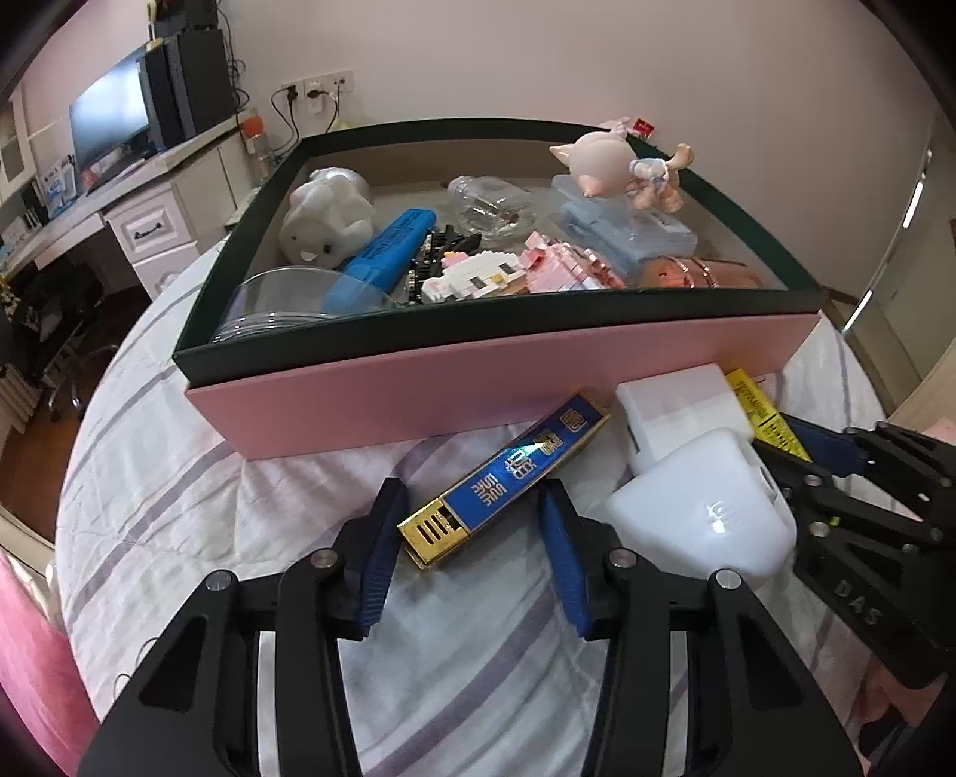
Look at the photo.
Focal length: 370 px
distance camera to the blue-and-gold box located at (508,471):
0.111 m
